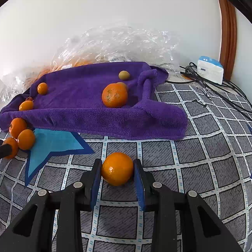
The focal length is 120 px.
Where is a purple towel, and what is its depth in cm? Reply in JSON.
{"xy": [96, 108], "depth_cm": 13.9}
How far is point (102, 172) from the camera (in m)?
0.11
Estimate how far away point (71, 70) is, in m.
0.30
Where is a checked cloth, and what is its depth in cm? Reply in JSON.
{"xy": [183, 170], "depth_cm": 11.1}
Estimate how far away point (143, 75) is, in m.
0.19
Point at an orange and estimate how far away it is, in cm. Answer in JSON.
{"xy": [117, 168], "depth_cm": 10.2}
